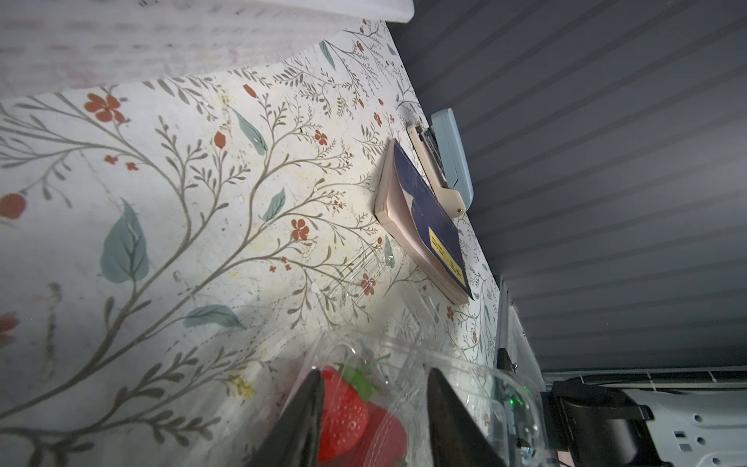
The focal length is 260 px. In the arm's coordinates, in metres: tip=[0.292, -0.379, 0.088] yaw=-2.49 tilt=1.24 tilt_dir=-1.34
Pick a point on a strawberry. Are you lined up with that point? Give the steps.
Strawberry: pixel (343, 411)
Going straight down, the gripper lands at: (266, 391)
Gap right in the picture ≈ 0.025 m
Gap up in the picture ≈ -0.009 m
Picture right, in the arm's axes = (cos(yaw), sin(yaw)) = (cos(-2.49), sin(-2.49)) = (-0.795, -0.606)
Picture up, in the arm's axes = (-sin(yaw), cos(yaw)) = (0.606, -0.795)
Move = gap right × picture right + gap up × picture up = 0.025 × (-0.795, -0.606) + (-0.009) × (0.606, -0.795) = (-0.025, -0.008) m
Target = tip + move = (0.292, -0.379) + (-0.025, -0.008) = (0.267, -0.387) m
Length of the move = √((-0.025)² + (-0.008)²) = 0.026 m
Lined up (within 0.02 m)? 0.026 ≥ 0.02, so no
